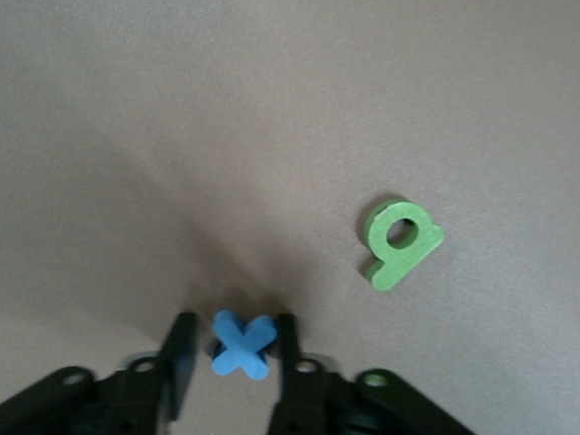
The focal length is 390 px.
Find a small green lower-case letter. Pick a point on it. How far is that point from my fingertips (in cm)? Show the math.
Where the fingertips would meet: pixel (235, 350), depth ~ 16.4 cm
Small green lower-case letter: pixel (399, 258), depth ~ 14.2 cm
Ahead = object depth - fingertip depth = 14.2 - 16.4 = -2.2 cm
Right of the fingertips ~ 6.1 cm
Down from the fingertips ~ -4.2 cm
Total distance = sqrt(ahead**2 + right**2 + down**2) = sqrt((-2.2)**2 + 6.1**2 + (-4.2)**2) = 7.7 cm
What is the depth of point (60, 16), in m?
0.135
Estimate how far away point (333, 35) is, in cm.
13.5
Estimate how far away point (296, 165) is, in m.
0.144
